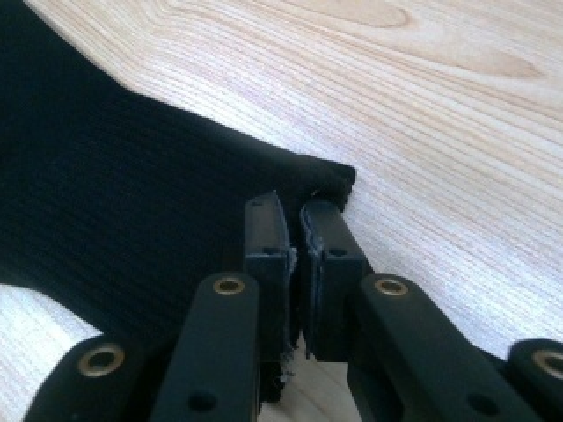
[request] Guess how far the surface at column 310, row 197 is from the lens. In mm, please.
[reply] ~99 millimetres
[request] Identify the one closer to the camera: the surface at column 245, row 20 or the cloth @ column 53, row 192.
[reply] the cloth @ column 53, row 192
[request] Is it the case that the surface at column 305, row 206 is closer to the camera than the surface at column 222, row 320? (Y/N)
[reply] N
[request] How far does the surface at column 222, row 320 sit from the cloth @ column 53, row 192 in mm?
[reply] ~76 millimetres
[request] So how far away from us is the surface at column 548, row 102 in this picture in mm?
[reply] ~142 millimetres
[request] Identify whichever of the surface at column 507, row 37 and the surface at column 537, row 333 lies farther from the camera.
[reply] the surface at column 507, row 37
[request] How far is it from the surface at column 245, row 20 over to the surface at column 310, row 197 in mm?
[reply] ~101 millimetres
